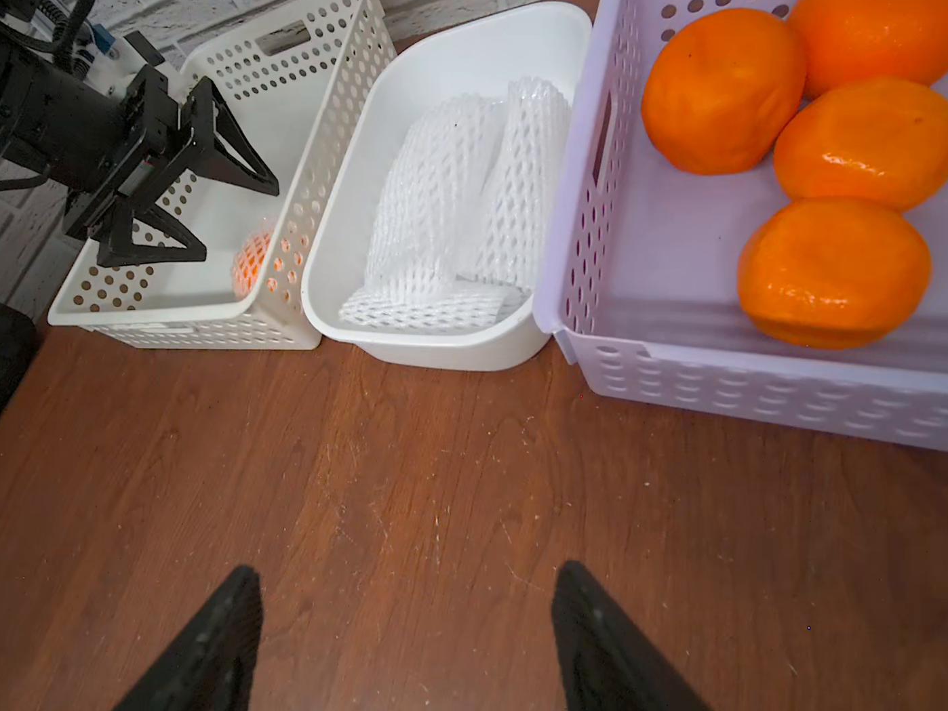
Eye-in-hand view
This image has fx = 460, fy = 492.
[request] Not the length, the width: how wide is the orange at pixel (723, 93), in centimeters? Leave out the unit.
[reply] 6.9
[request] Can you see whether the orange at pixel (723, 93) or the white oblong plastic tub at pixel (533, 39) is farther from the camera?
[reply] white oblong plastic tub
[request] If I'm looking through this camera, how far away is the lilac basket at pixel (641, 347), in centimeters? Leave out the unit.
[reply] 17.1
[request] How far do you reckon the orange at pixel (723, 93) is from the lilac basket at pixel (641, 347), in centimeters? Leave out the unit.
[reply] 14.0
